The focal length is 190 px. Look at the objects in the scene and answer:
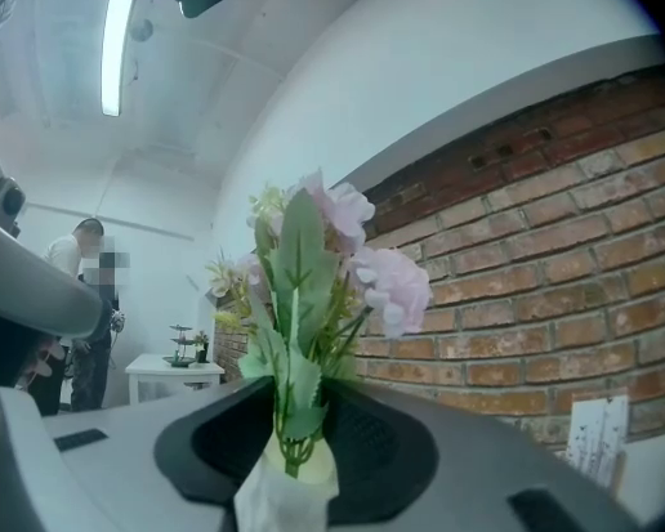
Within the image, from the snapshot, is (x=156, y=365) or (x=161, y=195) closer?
(x=156, y=365)

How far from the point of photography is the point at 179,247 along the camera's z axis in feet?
6.161

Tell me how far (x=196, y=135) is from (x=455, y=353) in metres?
2.831

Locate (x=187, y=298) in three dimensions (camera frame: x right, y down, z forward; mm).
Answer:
(-1612, 336, 1795)

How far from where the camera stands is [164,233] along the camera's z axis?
1779 mm

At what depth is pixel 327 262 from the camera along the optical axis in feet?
0.314

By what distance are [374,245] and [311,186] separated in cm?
51.8

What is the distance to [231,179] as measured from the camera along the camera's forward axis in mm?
1868

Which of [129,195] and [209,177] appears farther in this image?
[209,177]

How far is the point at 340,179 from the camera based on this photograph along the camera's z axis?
55.5 cm

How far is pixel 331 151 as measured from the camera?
2.016 ft

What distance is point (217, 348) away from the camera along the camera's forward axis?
5.340ft

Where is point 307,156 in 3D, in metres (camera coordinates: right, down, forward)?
(-0.088, -0.437, 0.728)

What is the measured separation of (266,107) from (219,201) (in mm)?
1238

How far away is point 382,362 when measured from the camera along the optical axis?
483 mm

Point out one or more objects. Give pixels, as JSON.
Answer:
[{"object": "pale vase", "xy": [279, 505]}]

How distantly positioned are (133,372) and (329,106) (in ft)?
5.259

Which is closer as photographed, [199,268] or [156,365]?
[156,365]
